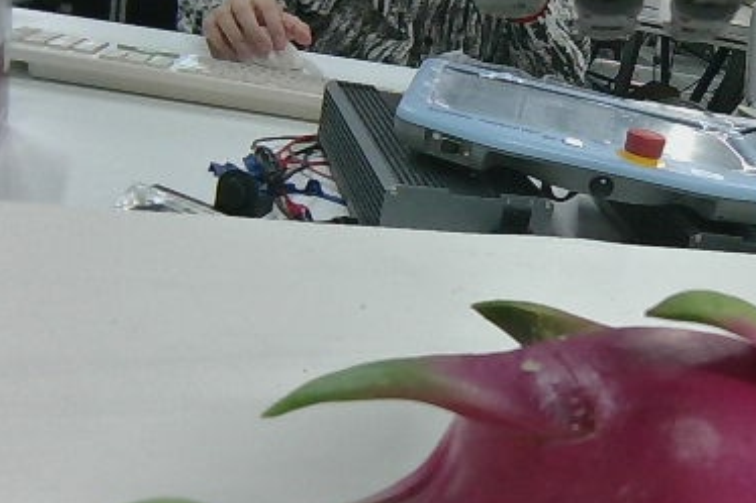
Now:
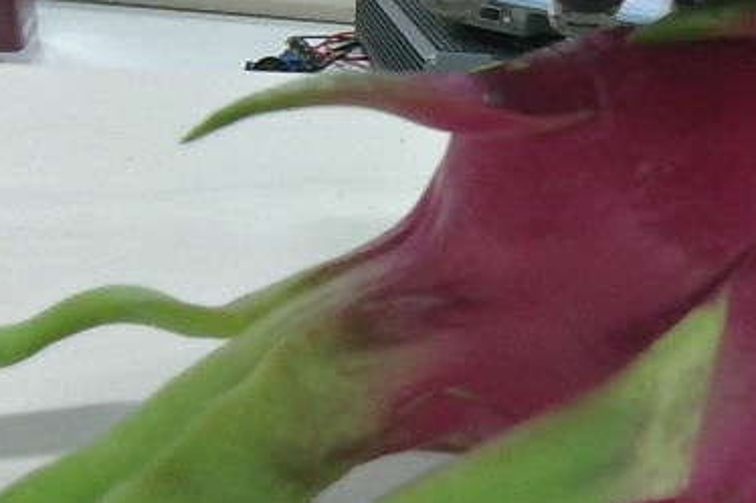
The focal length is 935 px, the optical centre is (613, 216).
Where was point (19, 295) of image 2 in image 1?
[17, 480]
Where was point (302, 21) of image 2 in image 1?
[266, 115]
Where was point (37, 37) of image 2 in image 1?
[6, 123]
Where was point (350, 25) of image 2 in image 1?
[313, 125]
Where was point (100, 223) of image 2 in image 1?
[88, 397]
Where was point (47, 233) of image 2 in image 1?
[40, 408]
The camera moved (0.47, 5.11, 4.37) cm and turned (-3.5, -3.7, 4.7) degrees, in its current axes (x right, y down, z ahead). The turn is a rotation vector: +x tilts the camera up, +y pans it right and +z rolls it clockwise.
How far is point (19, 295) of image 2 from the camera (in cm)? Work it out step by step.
Same point in image 1: (17, 480)
Lens distortion: small
With the camera's turn undone = (17, 480) rotated by (3.5, 3.7, -4.7) degrees = (127, 454)
Shift in y = 454 - 295 = 159 px
Pixels from centre = 454 - 216 = 238 px
Depth = (focal length * move down - pixels from centre * move ahead) / shift = (935 * 5.11 - 238 * 4.37) / 159 = (4777.85 - 1040.06) / 159 = 3737.79 / 159 = 23.5 cm
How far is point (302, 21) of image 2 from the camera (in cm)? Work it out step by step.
Same point in image 1: (266, 115)
Lens distortion: small
With the camera's turn undone = (266, 115) rotated by (3.5, 3.7, -4.7) degrees = (322, 86)
Shift in y = 86 - 21 = 65 px
Pixels from centre = 86 - 216 = -130 px
Depth = (focal length * move down - pixels from centre * move ahead) / shift = (935 * 5.11 - (-130) * 4.37) / 65 = (4777.85 - (-568.1)) / 65 = 5345.95 / 65 = 82.2 cm
